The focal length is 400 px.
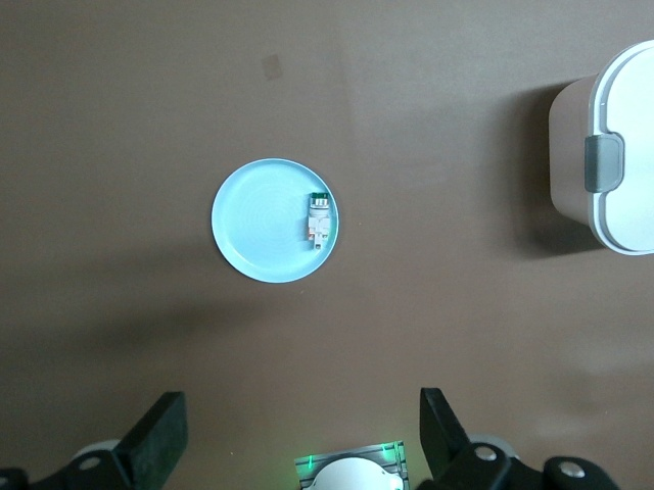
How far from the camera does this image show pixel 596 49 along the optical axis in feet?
1.810

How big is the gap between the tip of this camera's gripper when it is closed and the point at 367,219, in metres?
0.453

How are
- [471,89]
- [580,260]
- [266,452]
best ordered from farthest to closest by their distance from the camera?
[266,452] → [580,260] → [471,89]

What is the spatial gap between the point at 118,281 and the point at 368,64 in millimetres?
491

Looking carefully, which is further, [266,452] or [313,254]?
[266,452]

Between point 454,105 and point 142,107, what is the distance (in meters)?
0.439

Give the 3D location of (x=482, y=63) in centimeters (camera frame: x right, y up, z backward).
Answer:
(21.3, 26.0, -55.1)

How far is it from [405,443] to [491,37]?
2.185 ft

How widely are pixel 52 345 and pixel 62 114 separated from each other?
359mm

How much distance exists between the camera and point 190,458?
694 millimetres

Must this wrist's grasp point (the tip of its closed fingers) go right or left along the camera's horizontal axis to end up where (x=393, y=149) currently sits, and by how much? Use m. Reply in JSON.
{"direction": "right", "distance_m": 0.103}

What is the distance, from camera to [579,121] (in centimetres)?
46.7

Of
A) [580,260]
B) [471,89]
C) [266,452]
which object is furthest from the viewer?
[266,452]

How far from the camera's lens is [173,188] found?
576 mm

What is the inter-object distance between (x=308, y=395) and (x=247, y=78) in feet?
1.663

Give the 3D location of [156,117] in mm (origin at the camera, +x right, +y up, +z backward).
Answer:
(-243, 184, -551)

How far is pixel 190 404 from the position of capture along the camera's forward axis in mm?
666

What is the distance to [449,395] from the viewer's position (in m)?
0.681

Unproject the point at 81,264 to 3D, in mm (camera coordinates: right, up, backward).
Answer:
(-379, -24, -598)

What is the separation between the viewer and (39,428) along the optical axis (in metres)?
0.665

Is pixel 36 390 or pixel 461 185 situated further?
pixel 36 390

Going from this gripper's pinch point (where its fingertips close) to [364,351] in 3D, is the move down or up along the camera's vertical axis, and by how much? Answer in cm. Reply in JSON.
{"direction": "down", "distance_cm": 10.7}

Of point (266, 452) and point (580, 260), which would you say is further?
point (266, 452)

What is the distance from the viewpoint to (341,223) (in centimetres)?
59.9

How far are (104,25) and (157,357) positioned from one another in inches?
19.30

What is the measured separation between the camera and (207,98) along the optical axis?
1.797 ft

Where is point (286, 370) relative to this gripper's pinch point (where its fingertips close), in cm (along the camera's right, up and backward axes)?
(-6.2, -13.8, -49.3)
